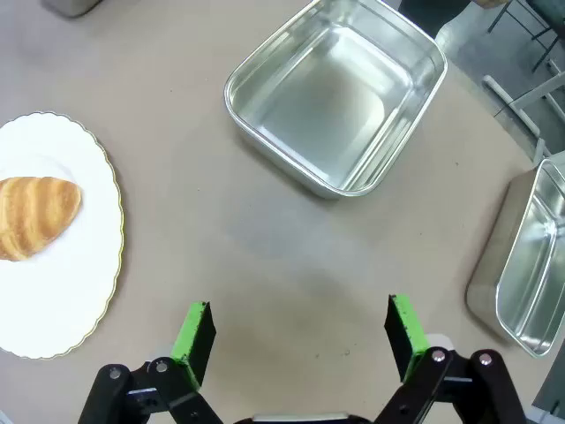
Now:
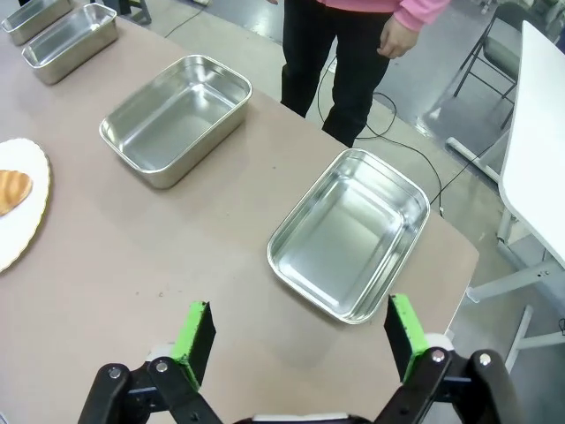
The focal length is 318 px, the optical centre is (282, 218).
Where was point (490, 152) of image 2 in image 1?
[526, 97]
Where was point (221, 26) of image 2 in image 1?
out of view
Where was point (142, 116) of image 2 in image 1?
[273, 73]
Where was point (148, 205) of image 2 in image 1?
[311, 225]
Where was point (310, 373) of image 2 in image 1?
hidden
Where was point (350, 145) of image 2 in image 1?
hidden
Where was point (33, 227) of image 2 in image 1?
[112, 279]
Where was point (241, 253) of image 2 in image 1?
[435, 283]
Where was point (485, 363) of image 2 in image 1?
on the gripper
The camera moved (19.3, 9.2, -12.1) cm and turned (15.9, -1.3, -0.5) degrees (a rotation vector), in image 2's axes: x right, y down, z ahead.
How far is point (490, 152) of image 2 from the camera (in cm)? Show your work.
Same point in image 1: (526, 97)
Lens distortion: too large to triangulate
Depth ≈ 145.5 cm
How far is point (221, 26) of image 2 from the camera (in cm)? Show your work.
Same point in image 1: out of view, so can't triangulate
Depth ≈ 185.9 cm
